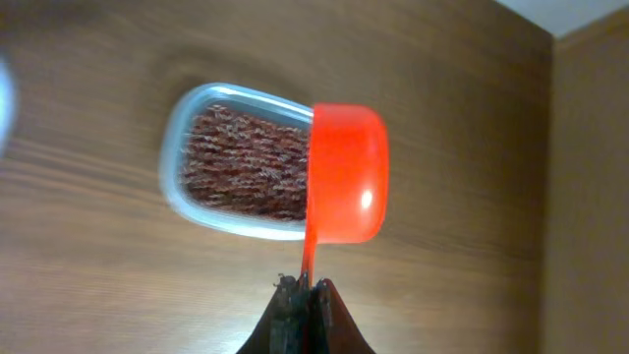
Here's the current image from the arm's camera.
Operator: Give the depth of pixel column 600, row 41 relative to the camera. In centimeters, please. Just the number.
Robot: 53.7
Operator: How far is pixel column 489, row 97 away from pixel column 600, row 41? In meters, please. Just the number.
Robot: 0.232
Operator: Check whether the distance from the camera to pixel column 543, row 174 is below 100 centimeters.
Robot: Yes.
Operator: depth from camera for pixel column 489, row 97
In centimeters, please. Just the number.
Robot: 50.6
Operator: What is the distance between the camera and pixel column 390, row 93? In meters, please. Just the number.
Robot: 0.426
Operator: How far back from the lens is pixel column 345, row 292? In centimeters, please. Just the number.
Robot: 37.1
